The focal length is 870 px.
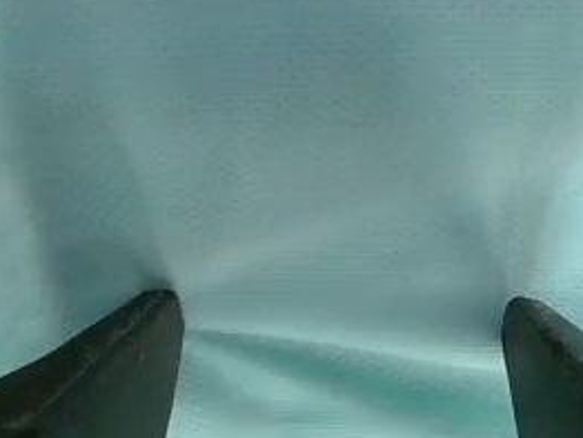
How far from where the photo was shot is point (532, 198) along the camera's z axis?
0.14 meters

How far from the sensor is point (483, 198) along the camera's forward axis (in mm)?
140

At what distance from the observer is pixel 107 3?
12.4 cm

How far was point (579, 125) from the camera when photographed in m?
0.13

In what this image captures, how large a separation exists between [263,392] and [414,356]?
0.093ft

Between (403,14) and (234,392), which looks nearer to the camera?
(403,14)

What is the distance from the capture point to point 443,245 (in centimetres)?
14.4

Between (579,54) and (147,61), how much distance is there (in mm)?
64

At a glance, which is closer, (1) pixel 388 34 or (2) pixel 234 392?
(1) pixel 388 34

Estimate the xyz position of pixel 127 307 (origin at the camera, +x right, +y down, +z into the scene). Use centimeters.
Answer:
(-2.6, 1.4, 13.9)

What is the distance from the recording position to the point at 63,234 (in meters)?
0.14

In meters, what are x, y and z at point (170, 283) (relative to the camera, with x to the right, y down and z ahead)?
(-0.020, 0.011, 0.148)

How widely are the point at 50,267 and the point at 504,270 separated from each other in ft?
0.25

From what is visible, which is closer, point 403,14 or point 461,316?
point 403,14

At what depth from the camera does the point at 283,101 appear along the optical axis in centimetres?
13.1

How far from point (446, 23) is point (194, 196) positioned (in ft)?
0.16

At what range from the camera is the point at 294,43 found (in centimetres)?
12.7

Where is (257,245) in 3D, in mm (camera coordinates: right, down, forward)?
(-5, 4, 143)

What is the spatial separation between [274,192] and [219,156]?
0.01m

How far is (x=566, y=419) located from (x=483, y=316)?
40 millimetres

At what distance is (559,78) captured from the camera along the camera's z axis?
0.421 feet
